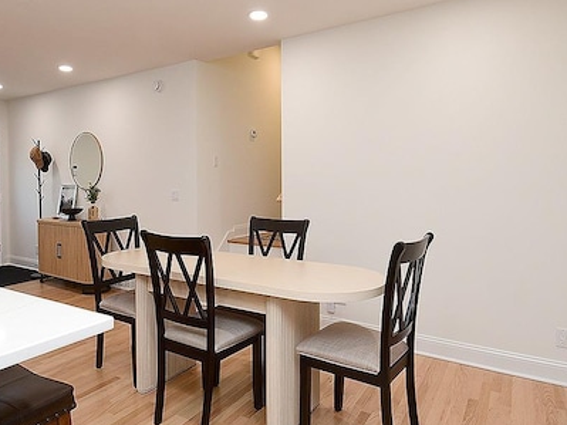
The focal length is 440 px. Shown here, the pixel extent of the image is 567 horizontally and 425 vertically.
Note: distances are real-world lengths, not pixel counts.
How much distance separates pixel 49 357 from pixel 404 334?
2539mm

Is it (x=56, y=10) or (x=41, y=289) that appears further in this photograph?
(x=41, y=289)

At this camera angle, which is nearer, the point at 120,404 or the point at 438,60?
the point at 120,404

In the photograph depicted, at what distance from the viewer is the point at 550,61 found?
2785mm

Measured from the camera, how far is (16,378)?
4.37 ft

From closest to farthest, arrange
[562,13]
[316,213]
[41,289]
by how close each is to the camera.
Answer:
[562,13] < [316,213] < [41,289]

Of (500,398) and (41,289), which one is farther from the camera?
(41,289)

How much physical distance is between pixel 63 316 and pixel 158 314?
1097 mm

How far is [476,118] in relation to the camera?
3011 millimetres

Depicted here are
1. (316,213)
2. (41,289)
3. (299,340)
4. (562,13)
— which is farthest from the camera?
(41,289)

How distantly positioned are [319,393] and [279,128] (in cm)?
344

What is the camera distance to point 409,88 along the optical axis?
3.20 metres

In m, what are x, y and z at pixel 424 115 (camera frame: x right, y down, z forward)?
(0.98, -0.69, 3.17)

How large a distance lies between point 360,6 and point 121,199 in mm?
3323

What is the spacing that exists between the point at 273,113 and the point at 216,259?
297 cm

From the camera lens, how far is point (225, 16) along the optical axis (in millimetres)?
3110

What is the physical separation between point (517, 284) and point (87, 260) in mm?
3945

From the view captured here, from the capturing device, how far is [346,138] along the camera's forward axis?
3469 millimetres

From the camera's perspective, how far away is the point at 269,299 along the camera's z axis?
215 centimetres

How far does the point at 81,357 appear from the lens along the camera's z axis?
3.09 meters

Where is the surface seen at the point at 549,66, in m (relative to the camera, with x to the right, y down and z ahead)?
(1.60, -0.90, 2.79)

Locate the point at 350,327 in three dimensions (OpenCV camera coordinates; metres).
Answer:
(0.33, 0.58, 2.30)

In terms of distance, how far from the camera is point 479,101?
3.00 metres
